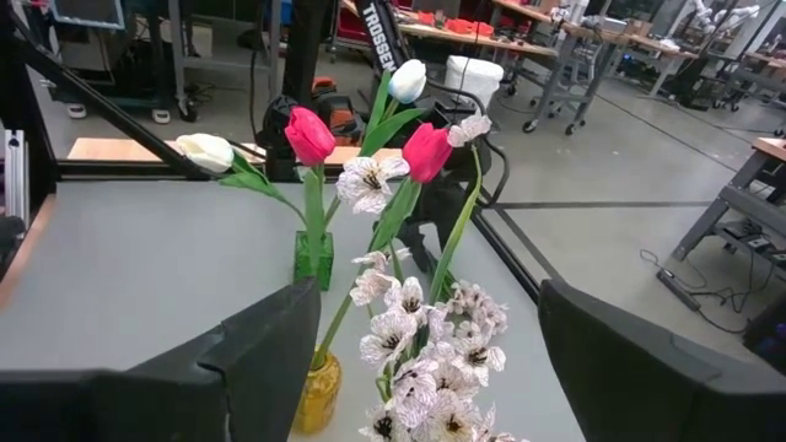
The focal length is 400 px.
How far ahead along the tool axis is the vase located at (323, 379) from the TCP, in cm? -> 21.1 centimeters
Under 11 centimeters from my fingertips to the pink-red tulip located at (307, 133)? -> No
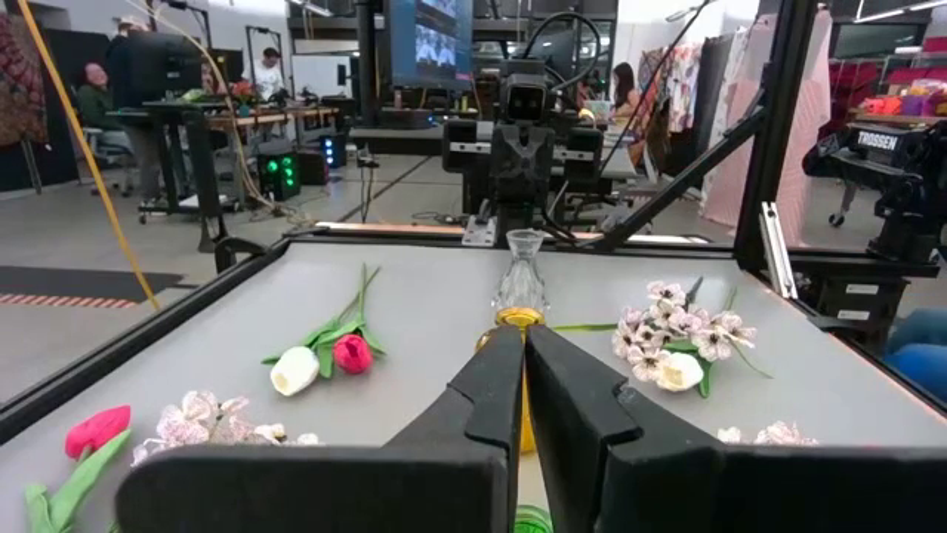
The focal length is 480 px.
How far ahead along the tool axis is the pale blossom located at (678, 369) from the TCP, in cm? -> 25.4 centimeters
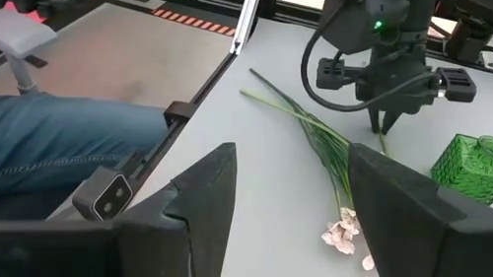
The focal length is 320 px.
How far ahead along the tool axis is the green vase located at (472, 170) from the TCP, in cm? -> 18.5 centimeters
